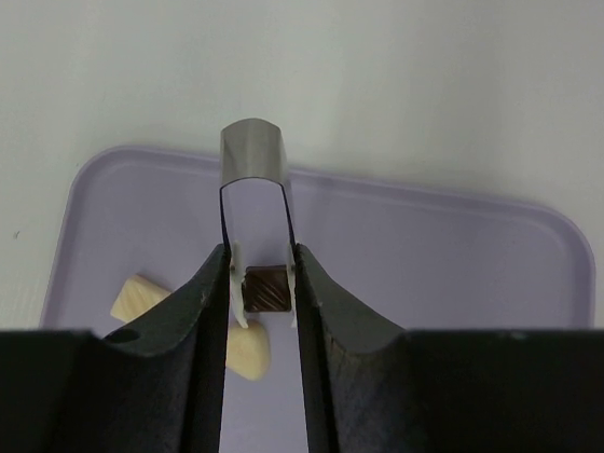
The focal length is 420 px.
### Can you estimate how wide the dark brown chocolate actually is?
About 0.015 m.

### i need the depth for the purple tray
About 0.248 m.

### How far is the dark brown chocolate from me, looking through this camera?
About 0.143 m.

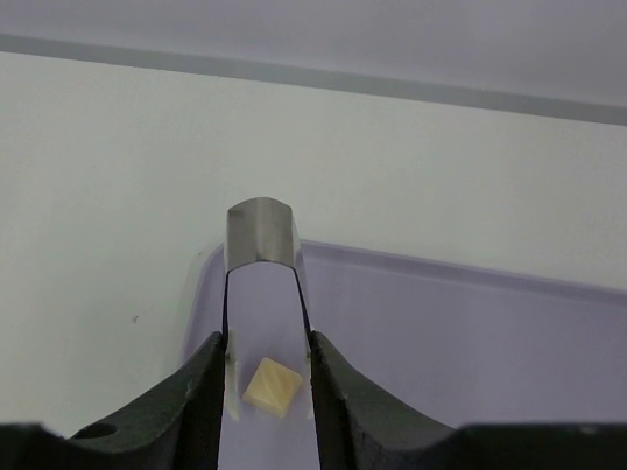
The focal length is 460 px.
### Can you estimate how wide the tan cube at <273, 385> actually is?
About 0.024 m.

### i need the depth for the purple tray
About 0.275 m.

### How far is the tan cube at <273, 385> from me, looking through this camera?
About 0.253 m.

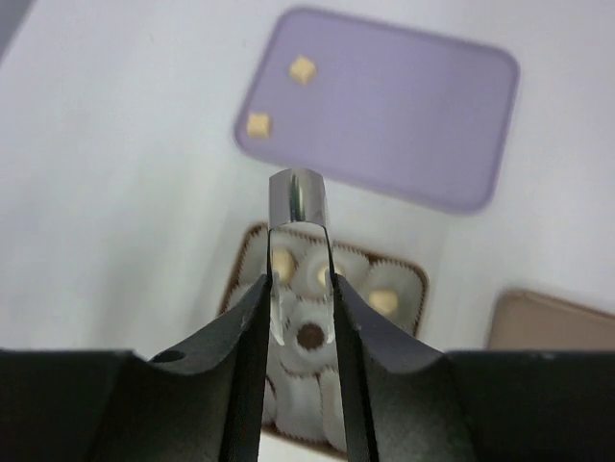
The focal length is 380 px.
### i need the depth for the tan cube at <302, 71>
About 0.461 m.

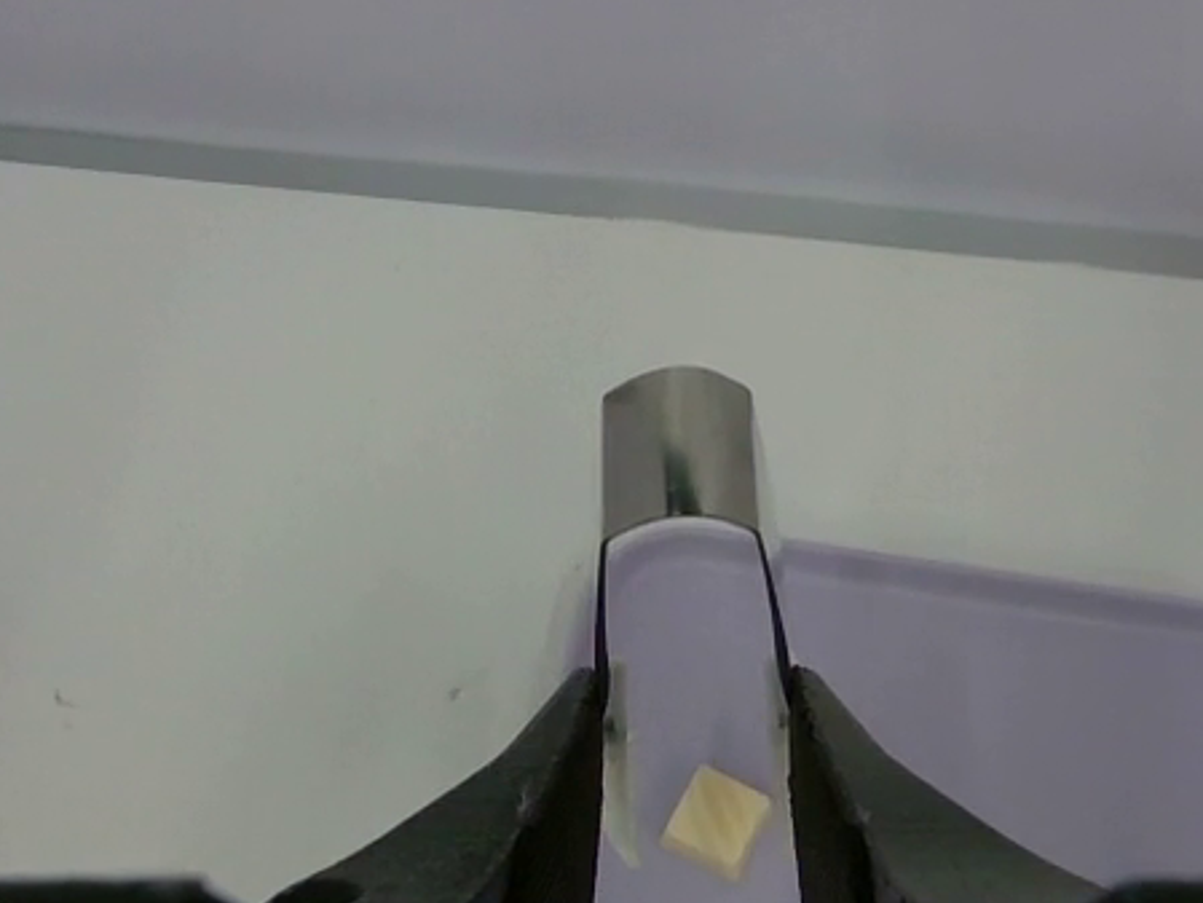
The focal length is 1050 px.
### i need the depth for the purple tray
About 0.325 m.

